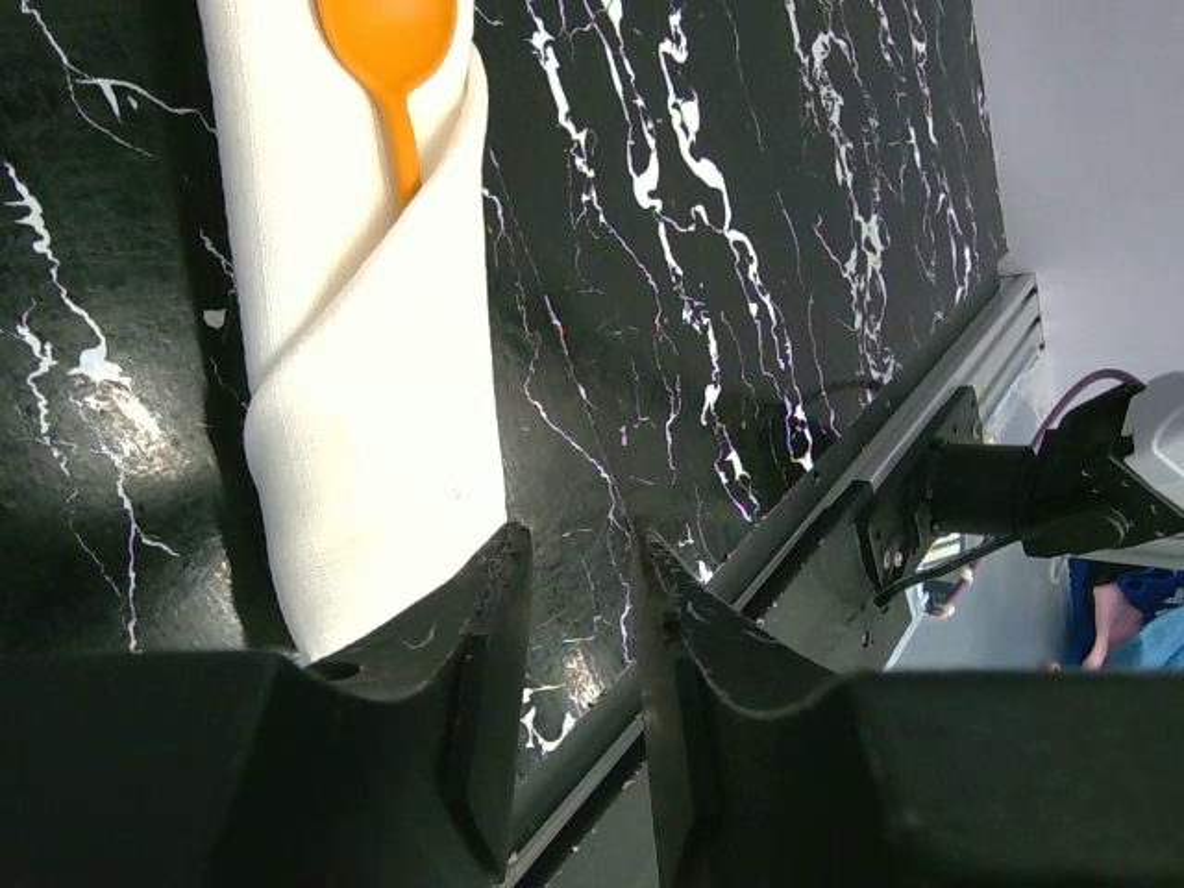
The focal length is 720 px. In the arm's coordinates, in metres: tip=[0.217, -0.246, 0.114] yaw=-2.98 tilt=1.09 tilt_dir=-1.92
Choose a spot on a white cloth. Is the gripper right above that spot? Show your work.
White cloth: pixel (372, 417)
Where the gripper would land: (407, 520)
Offset right in the picture: about -0.012 m
Offset up in the picture: about 0.028 m
Picture right, in the arm's axes = (cos(yaw), sin(yaw)) = (cos(-2.98), sin(-2.98)) = (-0.987, -0.161)
Picture up, in the arm's axes = (-sin(yaw), cos(yaw)) = (0.161, -0.987)
Move = offset right * picture right + offset up * picture up = -0.012 * (-0.987, -0.161) + 0.028 * (0.161, -0.987) = (0.016, -0.026) m
Target = tip + move = (0.217, -0.246) + (0.016, -0.026) = (0.233, -0.272) m
Length of the move = sqrt(0.016^2 + (-0.026)^2) = 0.031 m
Lined up (within 0.02 m)? 0.031 >= 0.02, so no
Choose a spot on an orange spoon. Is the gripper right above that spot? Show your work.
Orange spoon: pixel (393, 45)
Where the gripper would land: (407, 520)
Offset right in the picture: about -0.011 m
Offset up in the picture: about 0.129 m
Picture right, in the arm's axes = (cos(yaw), sin(yaw)) = (cos(-2.98), sin(-2.98)) = (-0.987, -0.161)
Picture up, in the arm's axes = (-sin(yaw), cos(yaw)) = (0.161, -0.987)
Move = offset right * picture right + offset up * picture up = -0.011 * (-0.987, -0.161) + 0.129 * (0.161, -0.987) = (0.032, -0.126) m
Target = tip + move = (0.217, -0.246) + (0.032, -0.126) = (0.249, -0.372) m
Length of the move = sqrt(0.032^2 + (-0.126)^2) = 0.130 m
Lined up (within 0.02 m)? 0.130 >= 0.02, so no
